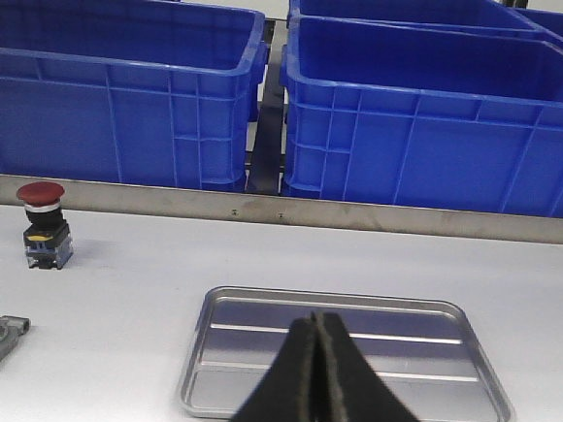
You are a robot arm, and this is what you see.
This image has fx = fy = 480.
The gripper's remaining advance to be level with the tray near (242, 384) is 18.6 cm.
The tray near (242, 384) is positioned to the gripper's left.
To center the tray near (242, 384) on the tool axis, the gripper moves 5.2 cm to the left and 16.2 cm down.
